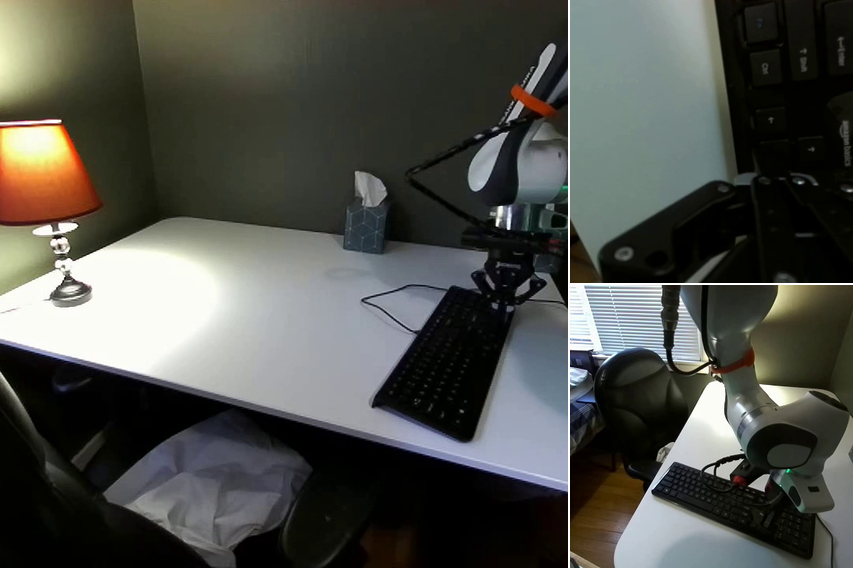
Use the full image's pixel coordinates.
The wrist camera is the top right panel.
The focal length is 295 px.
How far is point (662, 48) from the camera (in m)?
0.185
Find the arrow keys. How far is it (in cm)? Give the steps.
Pixel: (811, 149)
Endpoints: (810, 136), (812, 161)
Size in pixels = √((812 − 810)² + (161 − 136)²) = 25 px
True size ≈ 1.4 cm
Depth = focal length × true size ÷ size in pixels = 295 × 1.4 ÷ 25 = 16.5 cm
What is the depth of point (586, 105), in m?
0.200
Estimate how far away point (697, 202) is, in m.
0.111
